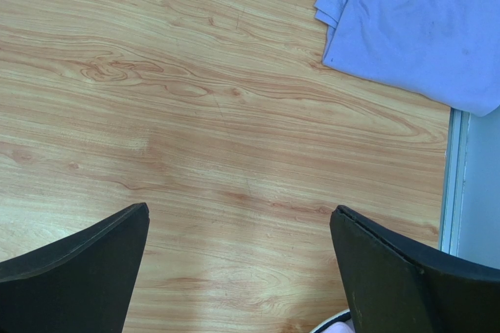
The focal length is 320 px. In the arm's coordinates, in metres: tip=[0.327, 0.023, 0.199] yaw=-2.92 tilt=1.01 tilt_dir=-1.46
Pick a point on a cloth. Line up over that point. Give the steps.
Cloth: pixel (422, 45)
Spot straight below the gripper: (211, 212)
Offset right in the picture: about 0.234 m
Offset up in the picture: about 0.184 m
Picture right, in the arm's axes = (cos(yaw), sin(yaw)) = (cos(-2.92), sin(-2.92)) = (-0.976, -0.220)
Picture up, in the arm's axes = (-sin(yaw), cos(yaw)) = (0.220, -0.976)
Move = offset right * picture right + offset up * picture up = 0.234 * (-0.976, -0.220) + 0.184 * (0.220, -0.976) = (-0.188, -0.231) m
Goal = tip + move = (0.327, 0.023) + (-0.188, -0.231) = (0.139, -0.208) m
Distance to move = sqrt((-0.188)^2 + (-0.231)^2) = 0.298 m
Already lined up (within 0.02 m)? 0.298 >= 0.02, so no
